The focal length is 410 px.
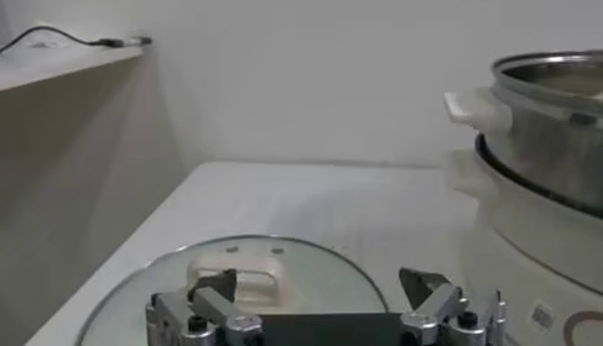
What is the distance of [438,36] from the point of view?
64.6 cm

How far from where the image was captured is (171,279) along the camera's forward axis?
0.45 m

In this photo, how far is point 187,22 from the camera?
69.8 cm

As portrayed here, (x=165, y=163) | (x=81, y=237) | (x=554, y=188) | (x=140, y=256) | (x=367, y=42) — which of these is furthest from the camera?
(x=81, y=237)

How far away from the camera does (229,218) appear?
1.889 feet

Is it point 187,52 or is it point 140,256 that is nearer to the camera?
point 140,256

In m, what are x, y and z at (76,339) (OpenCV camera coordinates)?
(-0.206, 0.152, 0.364)

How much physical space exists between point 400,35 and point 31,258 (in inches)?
37.64

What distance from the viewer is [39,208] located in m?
0.89

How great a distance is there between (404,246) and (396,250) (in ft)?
0.04

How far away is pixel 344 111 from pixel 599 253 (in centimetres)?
48.6

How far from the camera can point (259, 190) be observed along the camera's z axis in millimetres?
653

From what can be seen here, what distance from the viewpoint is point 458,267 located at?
458mm

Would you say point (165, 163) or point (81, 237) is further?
point (81, 237)

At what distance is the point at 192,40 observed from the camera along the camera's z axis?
2.325 feet

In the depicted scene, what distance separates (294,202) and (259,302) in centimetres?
26.5

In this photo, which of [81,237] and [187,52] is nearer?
[187,52]

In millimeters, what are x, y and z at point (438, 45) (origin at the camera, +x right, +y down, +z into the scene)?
(216, -201, 650)

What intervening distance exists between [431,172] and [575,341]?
0.42 metres

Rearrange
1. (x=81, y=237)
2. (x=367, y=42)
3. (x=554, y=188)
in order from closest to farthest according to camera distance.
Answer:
(x=554, y=188)
(x=367, y=42)
(x=81, y=237)

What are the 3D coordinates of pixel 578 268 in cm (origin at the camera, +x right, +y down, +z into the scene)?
(19.4, 6.7, 28.5)

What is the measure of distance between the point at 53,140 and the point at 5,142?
0.12 meters

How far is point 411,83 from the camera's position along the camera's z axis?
678 millimetres
